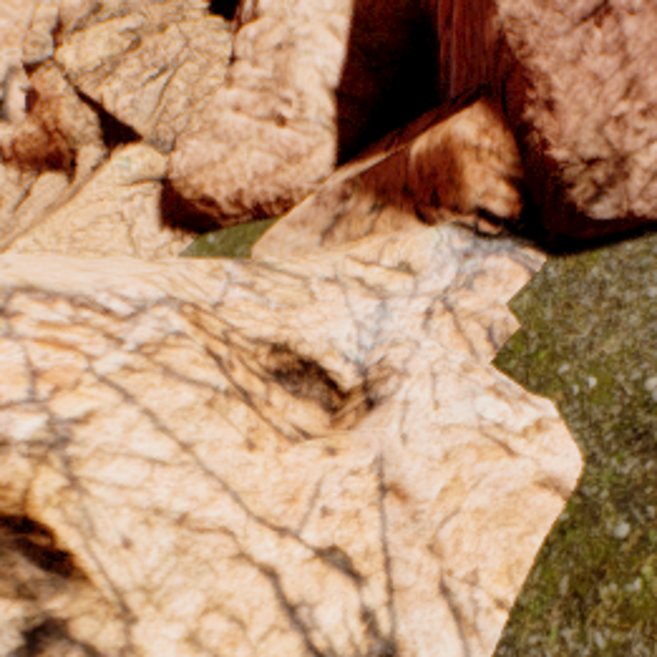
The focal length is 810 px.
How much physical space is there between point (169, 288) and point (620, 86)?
9.58ft

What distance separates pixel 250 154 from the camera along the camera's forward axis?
281 inches

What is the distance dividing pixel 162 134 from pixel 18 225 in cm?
193

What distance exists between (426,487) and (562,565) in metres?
0.76

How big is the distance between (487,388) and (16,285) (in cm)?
234

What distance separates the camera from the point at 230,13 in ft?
31.4

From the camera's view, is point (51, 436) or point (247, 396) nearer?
point (51, 436)

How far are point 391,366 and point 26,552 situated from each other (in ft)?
7.01

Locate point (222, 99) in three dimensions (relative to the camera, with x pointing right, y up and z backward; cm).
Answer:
(-81, 179, -739)

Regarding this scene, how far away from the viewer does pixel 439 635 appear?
3457mm

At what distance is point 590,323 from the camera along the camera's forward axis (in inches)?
180

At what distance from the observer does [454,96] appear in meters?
6.74

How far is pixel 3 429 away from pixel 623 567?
2636 mm

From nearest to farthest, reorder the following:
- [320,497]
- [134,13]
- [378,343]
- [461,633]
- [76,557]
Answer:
[76,557], [461,633], [320,497], [378,343], [134,13]

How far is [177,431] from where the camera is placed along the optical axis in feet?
11.9

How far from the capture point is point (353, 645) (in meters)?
3.40

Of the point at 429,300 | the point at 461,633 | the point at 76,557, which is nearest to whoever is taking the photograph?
the point at 76,557

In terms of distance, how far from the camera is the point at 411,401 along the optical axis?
14.0ft

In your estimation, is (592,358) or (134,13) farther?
(134,13)

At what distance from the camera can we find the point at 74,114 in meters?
9.17

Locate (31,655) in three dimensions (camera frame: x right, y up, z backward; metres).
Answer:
(-1.08, -1.20, -2.91)

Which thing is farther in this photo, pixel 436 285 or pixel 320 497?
pixel 436 285

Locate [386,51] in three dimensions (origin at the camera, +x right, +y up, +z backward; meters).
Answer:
(0.54, 2.22, -7.38)
